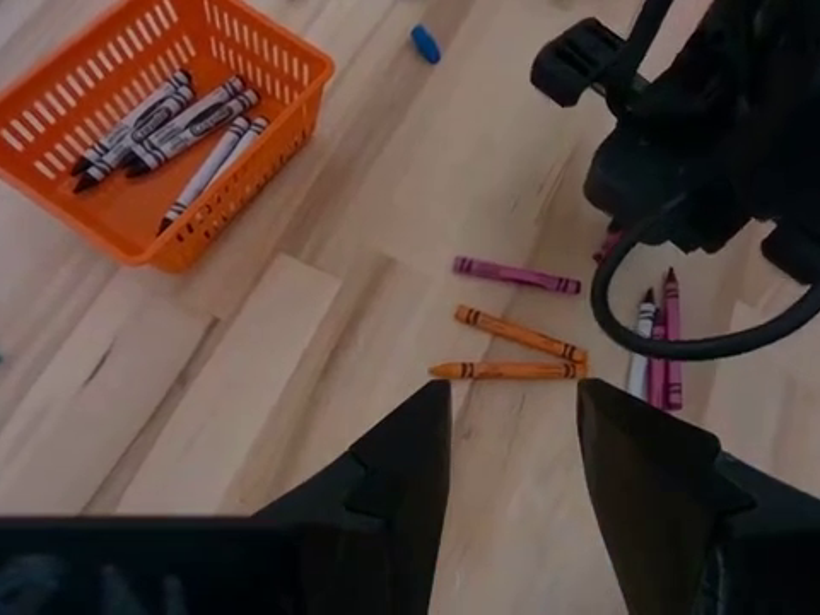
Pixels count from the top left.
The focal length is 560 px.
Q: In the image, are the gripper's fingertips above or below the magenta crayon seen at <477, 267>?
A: below
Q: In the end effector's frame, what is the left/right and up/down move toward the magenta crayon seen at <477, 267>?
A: left by 0.8 cm / down by 3.3 cm
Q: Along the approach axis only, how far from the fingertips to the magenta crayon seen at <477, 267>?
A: about 22.8 cm
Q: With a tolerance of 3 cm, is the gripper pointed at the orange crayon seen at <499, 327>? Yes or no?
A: no
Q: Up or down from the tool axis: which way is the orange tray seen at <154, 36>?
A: up
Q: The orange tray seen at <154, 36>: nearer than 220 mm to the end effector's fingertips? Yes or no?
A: no
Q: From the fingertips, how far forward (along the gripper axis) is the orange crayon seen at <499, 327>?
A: about 20.7 cm
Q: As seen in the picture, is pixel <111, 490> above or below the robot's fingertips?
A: below
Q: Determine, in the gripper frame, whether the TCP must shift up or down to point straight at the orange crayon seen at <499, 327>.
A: down
